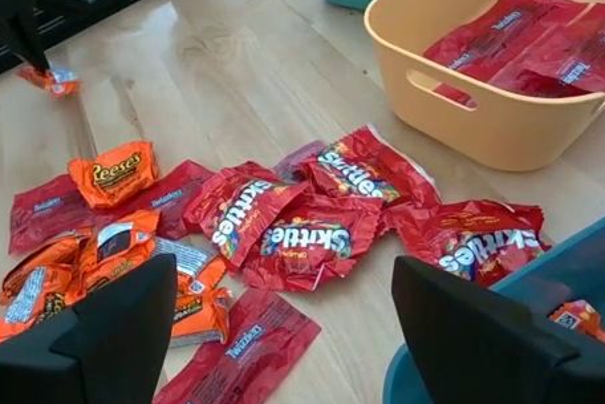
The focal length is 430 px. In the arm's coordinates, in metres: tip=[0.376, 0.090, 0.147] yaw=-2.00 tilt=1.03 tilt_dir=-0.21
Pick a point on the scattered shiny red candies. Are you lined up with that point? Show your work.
Scattered shiny red candies: at (300, 218)
Going straight down, the gripper lands at: (365, 391)
Offset right in the picture ≈ -0.023 m
Offset up in the picture ≈ 0.101 m
Picture right, in the arm's axes = (cos(yaw), sin(yaw)) = (cos(-2.00), sin(-2.00)) = (-0.416, -0.909)
Picture up, in the arm's axes = (-sin(yaw), cos(yaw)) = (0.909, -0.416)
Move = offset right × picture right + offset up × picture up = -0.023 × (-0.416, -0.909) + 0.101 × (0.909, -0.416) = (0.101, -0.021) m
Target = tip + move = (0.376, 0.090) + (0.101, -0.021) = (0.477, 0.069) m
Length of the move = √(0.101² + (-0.021)²) = 0.103 m
Lined up (within 0.02 m)? 0.103 ≥ 0.02, so no
